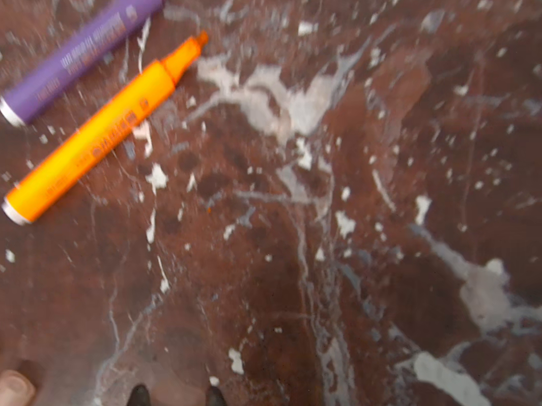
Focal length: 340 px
For this image, determine the depth of the spot at pixel (239,304). In mm, please. Just the number.
144
What's the camera depth reading for the spot at pixel (174,158) in mm? Just the number.
157
Taking 95 mm as the threshold, is the spot at pixel (263,339) beyond it from the camera? (yes/no)
Yes
Distance from the spot at pixel (419,35) to the spot at pixel (239,304) in mm? Just the number.
133
Along the viewing direction, how far away is the spot at pixel (332,264) in mm? Just the number.
149
Between the spot at pixel (174,158) and the spot at pixel (263,339), how far is it in mm? Just the number.
83
Depth of the spot at pixel (19,254) from the viewer in mm? Just the number.
143
How far does the spot at pixel (419,35) lie from the point of view of this shot in mm? Just the number.
172
